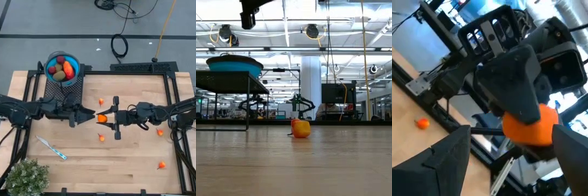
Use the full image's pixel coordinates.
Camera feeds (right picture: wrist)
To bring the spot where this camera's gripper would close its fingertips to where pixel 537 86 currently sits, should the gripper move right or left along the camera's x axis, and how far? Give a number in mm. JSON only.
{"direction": "right", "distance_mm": 41}

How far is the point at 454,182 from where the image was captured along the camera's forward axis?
77 mm

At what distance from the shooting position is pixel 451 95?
0.593 m

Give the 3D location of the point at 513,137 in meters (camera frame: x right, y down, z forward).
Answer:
(0.017, 0.028, 0.127)

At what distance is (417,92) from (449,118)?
5.73 inches

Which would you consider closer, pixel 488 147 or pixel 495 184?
pixel 495 184

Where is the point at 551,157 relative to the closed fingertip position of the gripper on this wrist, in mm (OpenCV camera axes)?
(33, 24, 20)

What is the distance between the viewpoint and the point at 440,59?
3.676 m

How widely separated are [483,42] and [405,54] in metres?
2.840

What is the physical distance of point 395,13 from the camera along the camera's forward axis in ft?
10.948

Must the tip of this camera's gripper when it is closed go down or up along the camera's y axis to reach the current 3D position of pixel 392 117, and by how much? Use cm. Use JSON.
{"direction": "down", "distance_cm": 3.2}

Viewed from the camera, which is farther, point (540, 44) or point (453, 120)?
point (453, 120)

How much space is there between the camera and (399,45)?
8.739 feet

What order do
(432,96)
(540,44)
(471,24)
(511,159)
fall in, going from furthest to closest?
1. (511,159)
2. (432,96)
3. (540,44)
4. (471,24)

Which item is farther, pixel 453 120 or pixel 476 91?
pixel 476 91

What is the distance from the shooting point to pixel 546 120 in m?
0.123

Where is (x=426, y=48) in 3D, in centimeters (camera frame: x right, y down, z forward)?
(-122.8, -94.6, 341.1)

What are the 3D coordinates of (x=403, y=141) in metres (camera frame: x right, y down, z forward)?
(-0.217, 0.109, 0.444)

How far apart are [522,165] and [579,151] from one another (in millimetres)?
3498

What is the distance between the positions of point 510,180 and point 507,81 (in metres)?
0.662

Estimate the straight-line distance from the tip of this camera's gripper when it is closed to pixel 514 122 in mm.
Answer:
19

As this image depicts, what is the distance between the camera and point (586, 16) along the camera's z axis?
3.582 m

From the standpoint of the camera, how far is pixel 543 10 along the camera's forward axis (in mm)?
4033

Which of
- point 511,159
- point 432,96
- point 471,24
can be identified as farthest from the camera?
point 511,159

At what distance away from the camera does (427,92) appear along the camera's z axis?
1.956ft

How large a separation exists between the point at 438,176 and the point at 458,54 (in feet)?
2.968

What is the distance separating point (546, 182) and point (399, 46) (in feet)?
8.954
